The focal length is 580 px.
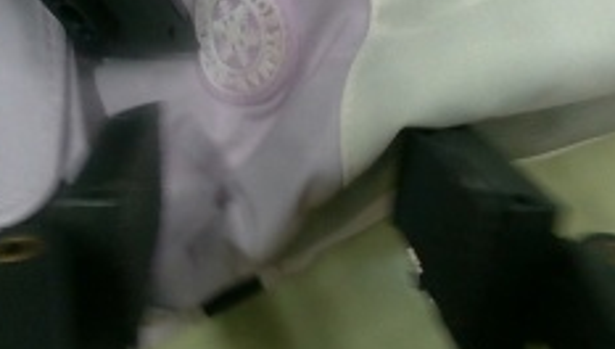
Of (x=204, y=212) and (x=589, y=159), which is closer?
(x=204, y=212)

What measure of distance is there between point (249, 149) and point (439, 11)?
3.7 centimetres

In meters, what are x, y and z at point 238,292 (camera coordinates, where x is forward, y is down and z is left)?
(0.158, 0.032, 0.019)

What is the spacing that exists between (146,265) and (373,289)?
94 mm

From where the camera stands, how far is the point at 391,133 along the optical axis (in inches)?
3.56

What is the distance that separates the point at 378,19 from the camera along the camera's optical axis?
8.9 cm

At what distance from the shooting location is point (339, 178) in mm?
90

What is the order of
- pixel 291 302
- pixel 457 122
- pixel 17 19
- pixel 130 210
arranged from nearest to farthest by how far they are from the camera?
1. pixel 130 210
2. pixel 457 122
3. pixel 17 19
4. pixel 291 302

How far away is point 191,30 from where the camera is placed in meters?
0.103

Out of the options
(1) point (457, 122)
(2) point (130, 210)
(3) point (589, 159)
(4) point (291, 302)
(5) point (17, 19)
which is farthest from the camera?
(3) point (589, 159)

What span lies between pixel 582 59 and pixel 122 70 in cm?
7.7

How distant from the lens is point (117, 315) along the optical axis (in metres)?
0.074

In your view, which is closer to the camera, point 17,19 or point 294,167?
point 294,167

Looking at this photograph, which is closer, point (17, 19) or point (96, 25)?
point (96, 25)

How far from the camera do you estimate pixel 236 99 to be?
10.5 centimetres

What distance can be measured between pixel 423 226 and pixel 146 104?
0.171 ft

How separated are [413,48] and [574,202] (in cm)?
11.6

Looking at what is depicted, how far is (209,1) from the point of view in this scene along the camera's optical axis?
113 mm

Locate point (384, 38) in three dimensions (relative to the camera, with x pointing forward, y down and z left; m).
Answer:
(0.089, -0.021, -0.011)

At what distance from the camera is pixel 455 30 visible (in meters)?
0.089

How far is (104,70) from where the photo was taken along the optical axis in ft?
0.352

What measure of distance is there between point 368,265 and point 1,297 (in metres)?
0.121

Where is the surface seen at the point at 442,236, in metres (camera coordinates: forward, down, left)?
(0.086, 0.009, -0.019)
